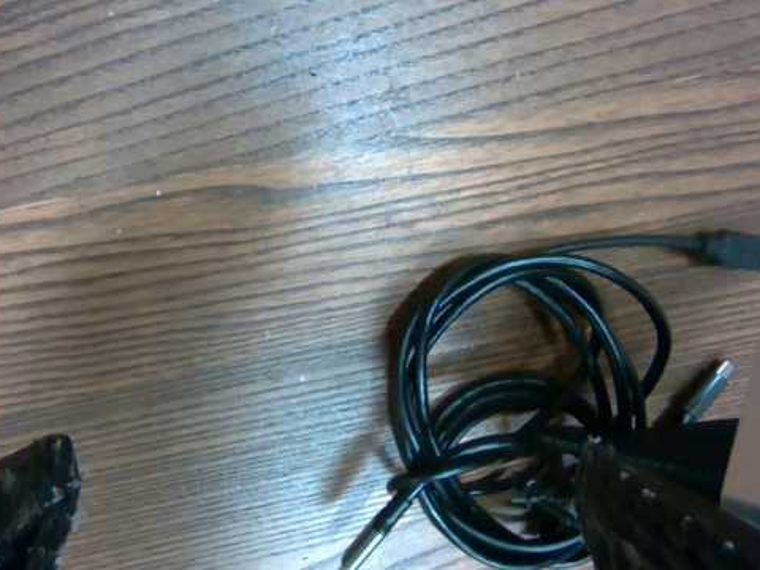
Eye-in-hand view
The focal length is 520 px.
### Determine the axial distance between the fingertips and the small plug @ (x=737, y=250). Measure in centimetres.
about 12.6 cm

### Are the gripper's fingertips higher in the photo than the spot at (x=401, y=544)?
yes

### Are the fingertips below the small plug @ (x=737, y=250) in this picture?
yes

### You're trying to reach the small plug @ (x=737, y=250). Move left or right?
right

